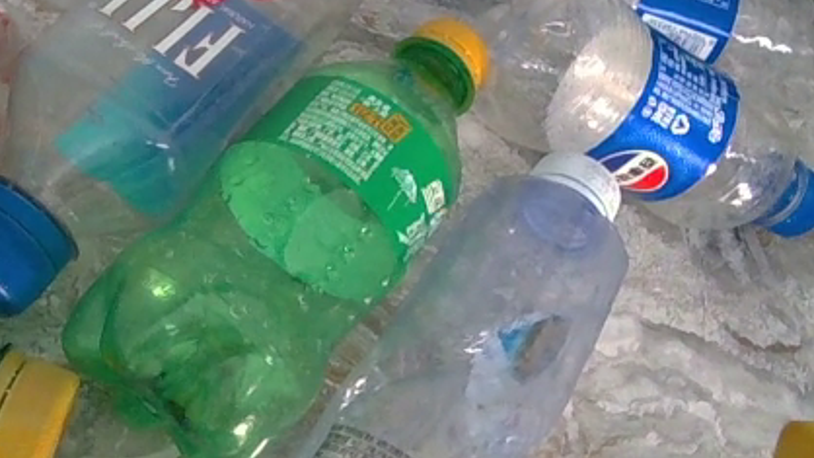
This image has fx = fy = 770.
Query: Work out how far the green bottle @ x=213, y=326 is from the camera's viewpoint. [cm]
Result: approximately 17.0 cm
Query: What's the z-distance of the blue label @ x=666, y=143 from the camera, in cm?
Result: approximately 26.5 cm
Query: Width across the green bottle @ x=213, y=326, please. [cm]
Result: approximately 5.5 cm
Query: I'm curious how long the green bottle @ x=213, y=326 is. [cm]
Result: approximately 15.4 cm
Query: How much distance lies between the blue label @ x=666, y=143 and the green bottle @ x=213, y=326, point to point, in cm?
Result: approximately 17.4 cm
